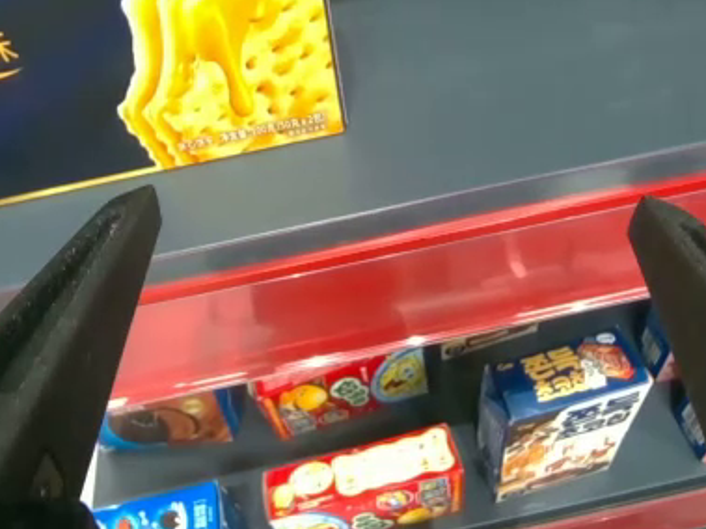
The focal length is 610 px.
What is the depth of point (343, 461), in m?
0.455
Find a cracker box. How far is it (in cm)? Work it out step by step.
Location: (343, 494)
Edges: (269, 516), (460, 465)
Apparent size = √((460 - 269)² + (516 - 465)²) = 198 px
True size ≈ 14.3 cm
Distance from the camera = focal length · true size / apparent size = 610 · 14.3 / 198 = 44.1 cm
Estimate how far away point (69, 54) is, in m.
0.179
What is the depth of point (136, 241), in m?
0.114
